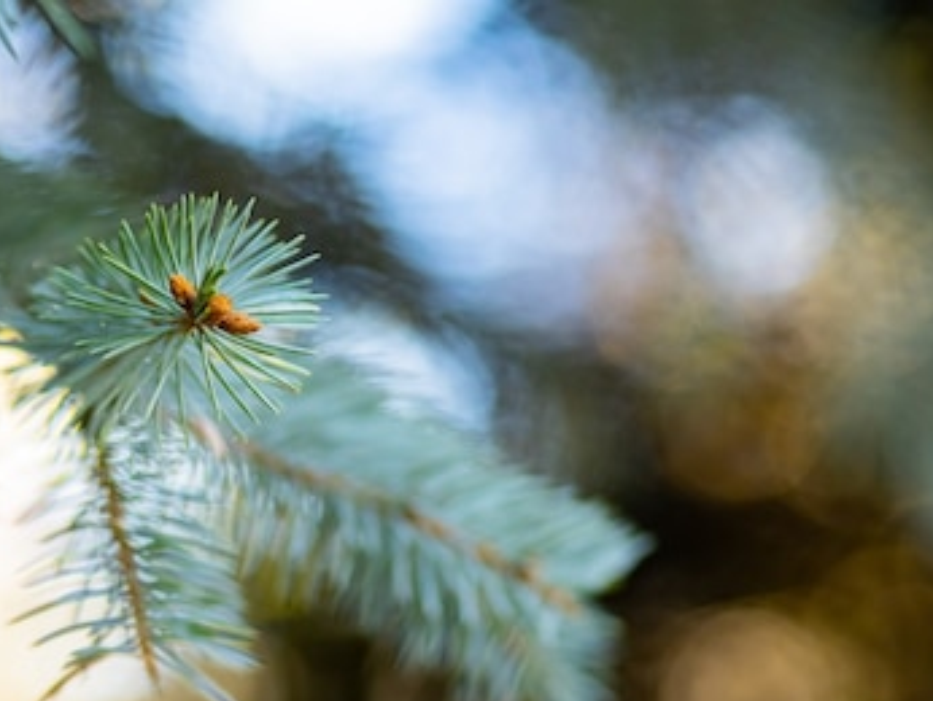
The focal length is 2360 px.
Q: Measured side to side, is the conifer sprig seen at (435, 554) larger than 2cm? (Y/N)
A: Y
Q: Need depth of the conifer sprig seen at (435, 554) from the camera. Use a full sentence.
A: Along the camera's viewing axis, the conifer sprig seen at (435, 554) is 42.4cm out.
